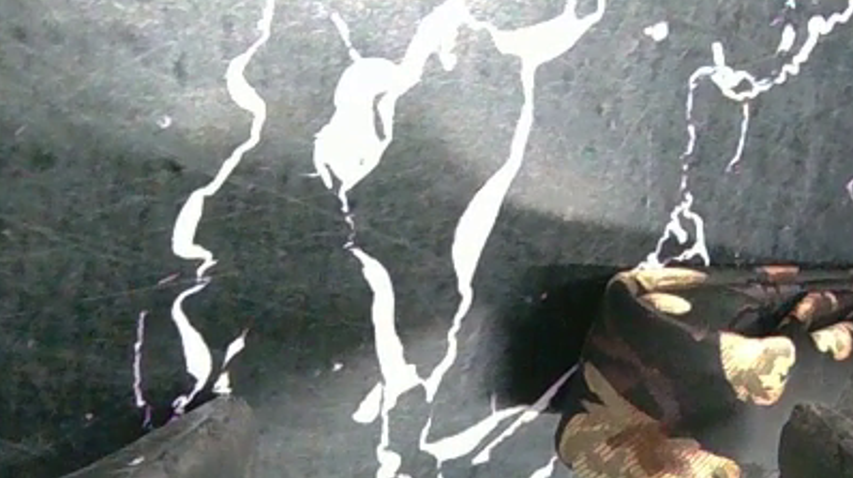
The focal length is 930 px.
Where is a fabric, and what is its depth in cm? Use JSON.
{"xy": [719, 346], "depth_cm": 15.3}
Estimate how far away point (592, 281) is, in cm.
17.8
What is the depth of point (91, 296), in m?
0.131
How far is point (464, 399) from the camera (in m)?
0.172
